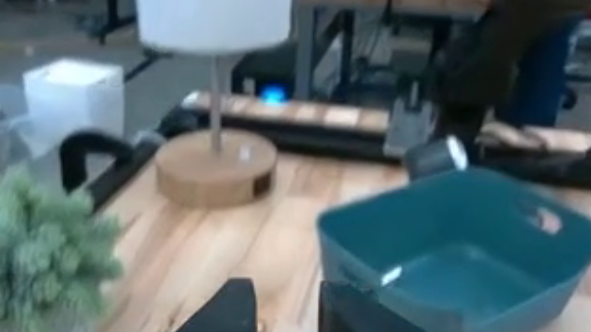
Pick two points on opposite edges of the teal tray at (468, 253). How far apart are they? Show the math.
Actual size: about 16.9 cm
Opposite edges: (368, 200), (564, 307)
Size in the image = sqrt((564 - 368)^2 + (307 - 200)^2) = 223 px
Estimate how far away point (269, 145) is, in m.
0.728
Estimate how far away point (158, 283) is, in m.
0.539
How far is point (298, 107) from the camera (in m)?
0.918
